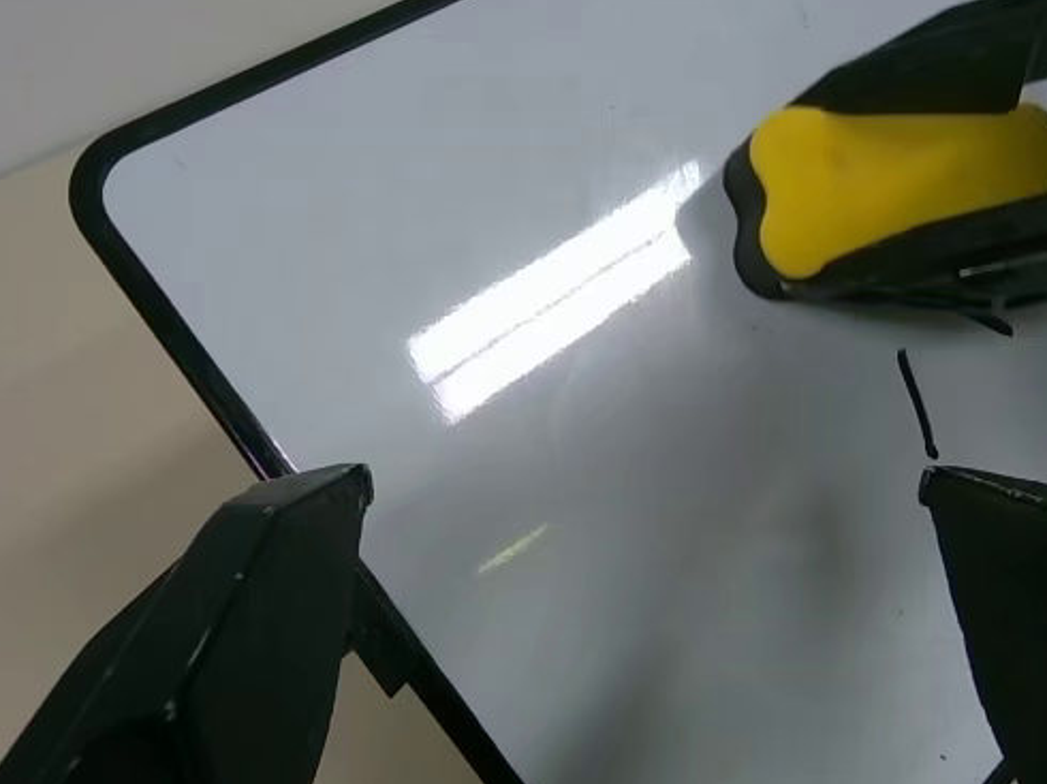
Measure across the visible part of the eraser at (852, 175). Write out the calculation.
Actual span ≈ 6.2 cm
Edges: (737, 219), (1034, 106)
Span in pixels = √((1034 − 737)² + (219 − 106)²) = 318 px
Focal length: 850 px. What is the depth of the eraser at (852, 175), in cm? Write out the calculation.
Distance from the camera = focal length × actual span / span in pixels = 850 × 6.2 / 318 = 16.6 cm
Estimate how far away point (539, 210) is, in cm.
15.0
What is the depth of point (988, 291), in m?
0.145
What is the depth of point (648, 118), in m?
0.162
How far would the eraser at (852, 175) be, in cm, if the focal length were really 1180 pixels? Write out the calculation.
Distance from the camera = focal length × actual span / span in pixels = 1180 × 6.2 / 318 = 23.0 cm
